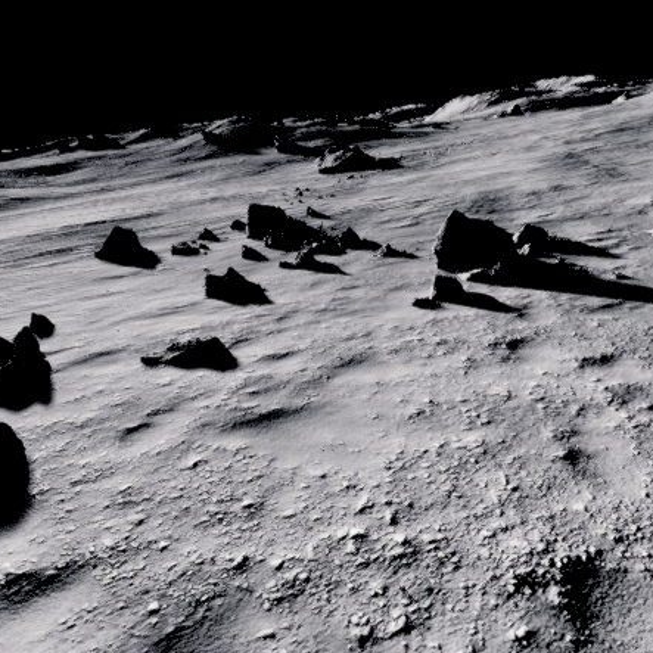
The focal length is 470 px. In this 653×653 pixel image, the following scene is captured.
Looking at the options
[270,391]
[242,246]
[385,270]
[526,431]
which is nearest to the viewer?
[526,431]

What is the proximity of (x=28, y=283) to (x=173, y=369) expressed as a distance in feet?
38.2

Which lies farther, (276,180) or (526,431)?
(276,180)

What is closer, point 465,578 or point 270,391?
point 465,578

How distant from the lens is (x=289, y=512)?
3.38 m

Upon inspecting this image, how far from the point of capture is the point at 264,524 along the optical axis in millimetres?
3279

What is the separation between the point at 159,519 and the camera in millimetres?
3430

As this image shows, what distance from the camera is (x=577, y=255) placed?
433 inches

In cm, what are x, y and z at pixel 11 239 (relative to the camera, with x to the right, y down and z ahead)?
(-1816, -495, 2817)

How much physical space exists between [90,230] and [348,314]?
24.3m

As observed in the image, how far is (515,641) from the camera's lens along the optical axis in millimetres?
2260

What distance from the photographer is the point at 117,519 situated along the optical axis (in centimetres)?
347

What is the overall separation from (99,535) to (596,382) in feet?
16.1

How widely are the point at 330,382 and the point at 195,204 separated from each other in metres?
32.0

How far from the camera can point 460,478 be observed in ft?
11.7

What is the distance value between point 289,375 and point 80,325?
5895mm

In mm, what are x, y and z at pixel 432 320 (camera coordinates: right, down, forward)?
(1748, -84, 7678)

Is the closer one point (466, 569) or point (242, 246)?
point (466, 569)

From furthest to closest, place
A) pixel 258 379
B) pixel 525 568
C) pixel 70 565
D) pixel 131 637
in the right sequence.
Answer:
pixel 258 379
pixel 70 565
pixel 525 568
pixel 131 637

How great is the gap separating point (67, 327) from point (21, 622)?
7900 mm

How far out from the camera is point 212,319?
908cm

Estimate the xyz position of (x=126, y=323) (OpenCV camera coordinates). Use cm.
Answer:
(-392, -4, 942)

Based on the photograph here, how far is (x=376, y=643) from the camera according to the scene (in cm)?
233
